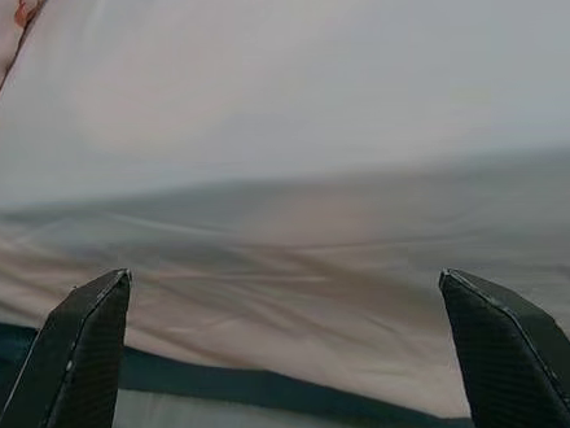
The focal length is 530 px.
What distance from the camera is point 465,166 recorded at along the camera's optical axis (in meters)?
0.24

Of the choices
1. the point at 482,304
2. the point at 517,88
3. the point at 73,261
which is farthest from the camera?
the point at 73,261

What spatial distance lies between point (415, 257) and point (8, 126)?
324 mm

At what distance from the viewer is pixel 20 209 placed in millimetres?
340

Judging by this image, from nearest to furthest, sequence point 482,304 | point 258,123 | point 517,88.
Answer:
1. point 482,304
2. point 517,88
3. point 258,123

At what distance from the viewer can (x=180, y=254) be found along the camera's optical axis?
31.6 centimetres

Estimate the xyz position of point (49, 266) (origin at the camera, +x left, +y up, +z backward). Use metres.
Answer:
(0.169, -0.038, -0.362)

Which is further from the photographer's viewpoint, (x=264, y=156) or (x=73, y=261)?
(x=73, y=261)

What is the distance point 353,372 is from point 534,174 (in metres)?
0.19

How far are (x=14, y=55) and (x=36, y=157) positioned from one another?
0.563 feet

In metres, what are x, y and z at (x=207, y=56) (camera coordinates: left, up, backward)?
(0.051, 0.103, -0.340)

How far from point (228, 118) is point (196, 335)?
172mm

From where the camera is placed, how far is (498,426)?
9.1 centimetres

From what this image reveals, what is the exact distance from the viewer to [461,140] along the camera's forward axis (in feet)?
0.77

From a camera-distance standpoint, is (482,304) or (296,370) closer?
(482,304)

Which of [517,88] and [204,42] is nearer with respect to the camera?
[517,88]

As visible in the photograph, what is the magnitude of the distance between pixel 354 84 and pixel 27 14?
36.7 centimetres

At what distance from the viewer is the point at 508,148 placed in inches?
9.03

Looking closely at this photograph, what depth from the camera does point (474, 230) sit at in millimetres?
252

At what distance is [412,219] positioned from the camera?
25.7cm

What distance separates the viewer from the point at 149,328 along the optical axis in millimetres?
393

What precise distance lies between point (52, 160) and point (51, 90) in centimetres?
8.5

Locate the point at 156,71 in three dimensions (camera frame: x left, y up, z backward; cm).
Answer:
(8.8, 9.7, -35.2)
